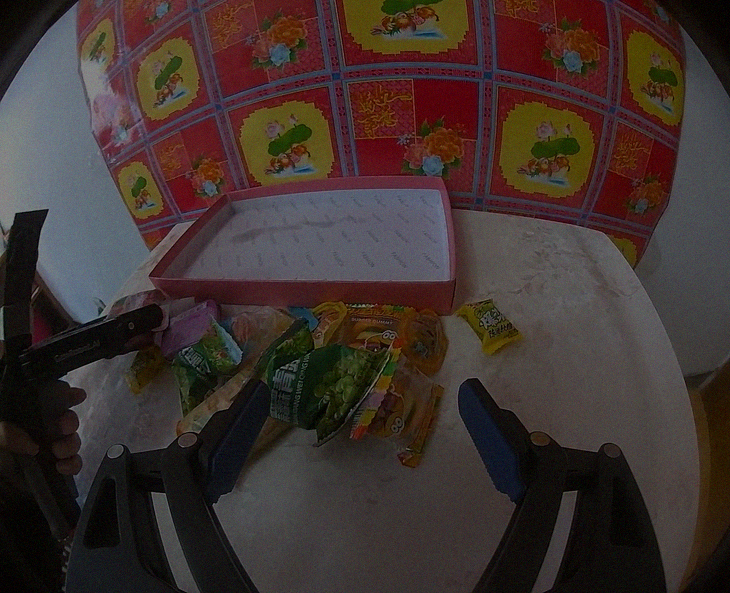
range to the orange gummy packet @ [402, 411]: 0.12 m
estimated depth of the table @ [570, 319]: 0.17 m
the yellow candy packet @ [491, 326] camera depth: 0.16 m
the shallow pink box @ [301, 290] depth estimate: 0.19 m
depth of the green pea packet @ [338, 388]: 0.13 m
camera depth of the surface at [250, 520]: 0.11 m
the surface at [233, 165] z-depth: 0.30 m
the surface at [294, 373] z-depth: 0.12 m
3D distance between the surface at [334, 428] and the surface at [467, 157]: 0.28 m
